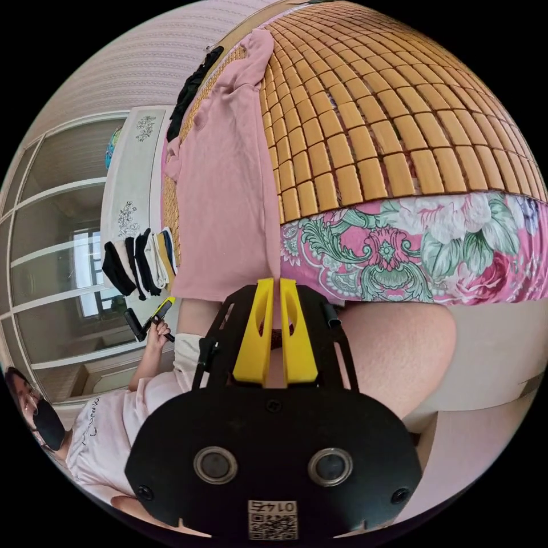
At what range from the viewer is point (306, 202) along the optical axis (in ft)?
0.540

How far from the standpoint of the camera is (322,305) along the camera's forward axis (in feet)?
0.303

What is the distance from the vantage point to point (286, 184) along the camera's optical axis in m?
0.177

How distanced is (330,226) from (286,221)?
0.059 m

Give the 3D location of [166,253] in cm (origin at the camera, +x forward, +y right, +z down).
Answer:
(70.4, -55.8, -13.2)

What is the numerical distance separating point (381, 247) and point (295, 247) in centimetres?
9.8

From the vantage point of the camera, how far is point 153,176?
97.3 centimetres

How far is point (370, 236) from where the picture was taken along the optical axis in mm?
128

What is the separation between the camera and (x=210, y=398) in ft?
0.145

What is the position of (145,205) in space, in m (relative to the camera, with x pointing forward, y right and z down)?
(0.977, -1.065, -0.606)

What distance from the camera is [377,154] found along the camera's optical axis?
0.327ft

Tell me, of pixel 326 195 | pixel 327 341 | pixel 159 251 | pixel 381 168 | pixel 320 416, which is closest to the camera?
pixel 320 416

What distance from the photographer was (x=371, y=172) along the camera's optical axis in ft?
0.355

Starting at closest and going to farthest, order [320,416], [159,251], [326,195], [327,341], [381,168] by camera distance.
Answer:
[320,416], [327,341], [381,168], [326,195], [159,251]

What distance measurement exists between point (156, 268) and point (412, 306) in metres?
0.916

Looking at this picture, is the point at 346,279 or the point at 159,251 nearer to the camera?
the point at 346,279

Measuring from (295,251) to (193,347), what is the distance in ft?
1.517

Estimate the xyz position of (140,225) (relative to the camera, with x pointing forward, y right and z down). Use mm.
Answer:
(972, -1080, -431)

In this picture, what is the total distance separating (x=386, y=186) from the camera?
104 millimetres

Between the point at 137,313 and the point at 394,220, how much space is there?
1628 mm

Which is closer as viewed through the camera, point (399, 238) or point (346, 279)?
point (399, 238)

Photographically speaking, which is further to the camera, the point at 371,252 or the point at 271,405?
the point at 371,252

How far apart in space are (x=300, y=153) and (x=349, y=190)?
0.260 ft
